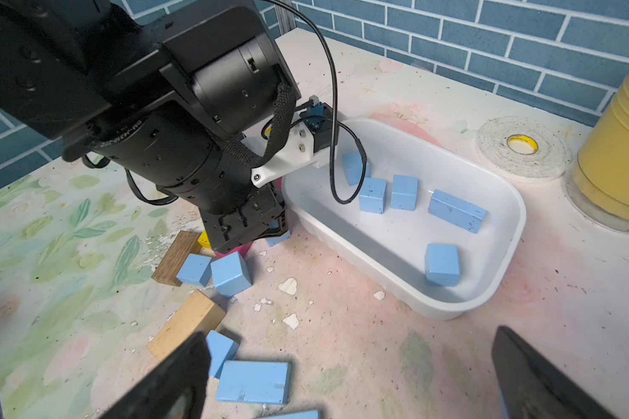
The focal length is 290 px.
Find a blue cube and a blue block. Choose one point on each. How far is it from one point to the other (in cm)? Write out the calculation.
Blue cube: at (442, 269), depth ≈ 28.7 cm
Blue block: at (253, 382), depth ≈ 25.4 cm
Offset in the image plane ≈ 19.9 cm
Depth offset = 28.7 − 25.4 = 3.3 cm
Straight-line distance = √(offset in the image plane² + depth offset²) = √(19.9² + 3.3²) = 20.2 cm
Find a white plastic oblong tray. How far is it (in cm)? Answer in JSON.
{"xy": [383, 243], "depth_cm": 34.4}
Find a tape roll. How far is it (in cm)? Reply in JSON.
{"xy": [538, 160], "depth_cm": 40.0}
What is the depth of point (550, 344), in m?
0.27
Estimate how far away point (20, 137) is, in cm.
48.2
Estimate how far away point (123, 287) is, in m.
0.34
